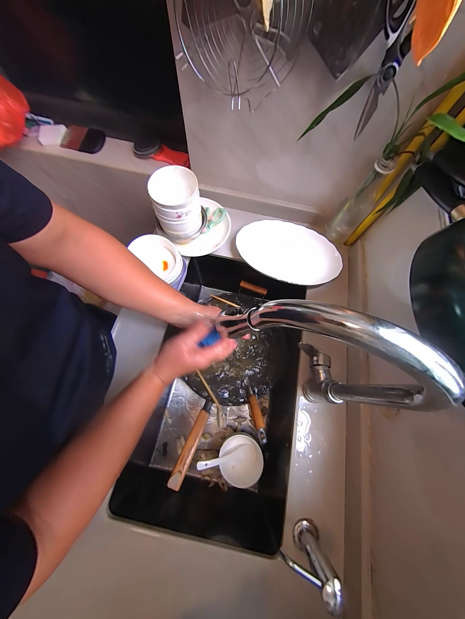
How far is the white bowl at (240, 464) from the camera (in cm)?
55.5
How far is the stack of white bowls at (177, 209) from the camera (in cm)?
50.2
